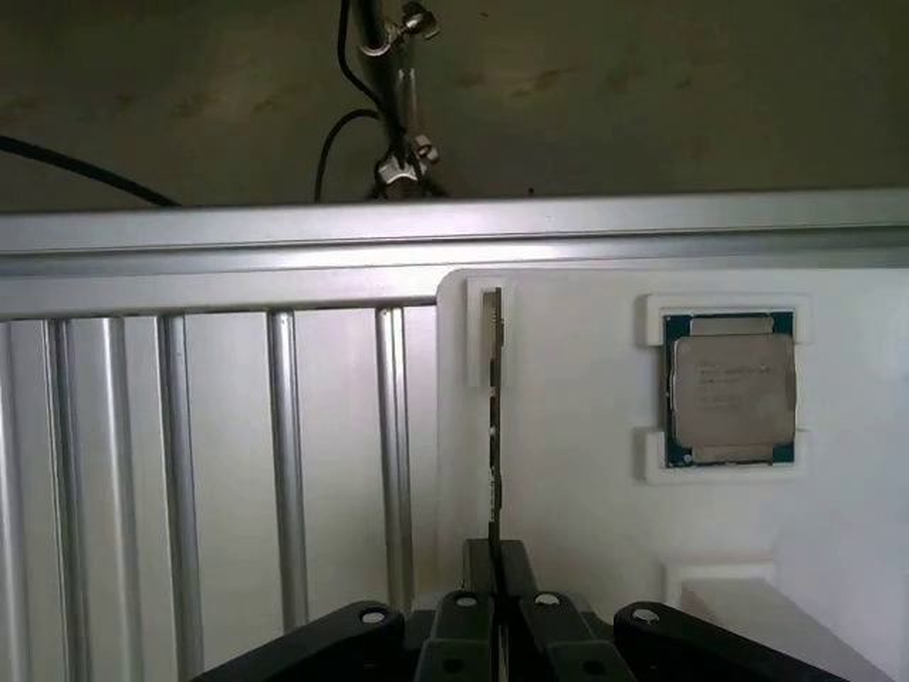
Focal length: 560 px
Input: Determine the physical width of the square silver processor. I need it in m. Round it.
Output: 0.04
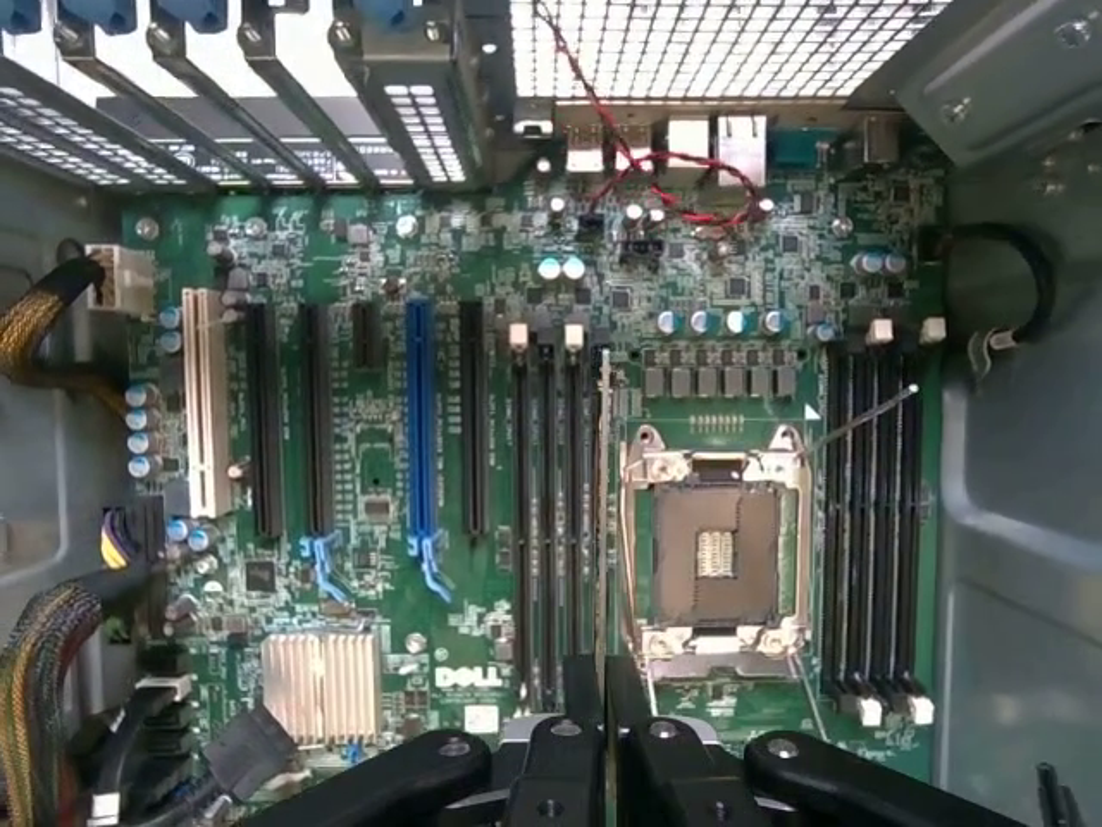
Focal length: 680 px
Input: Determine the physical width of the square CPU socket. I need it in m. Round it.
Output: 0.05
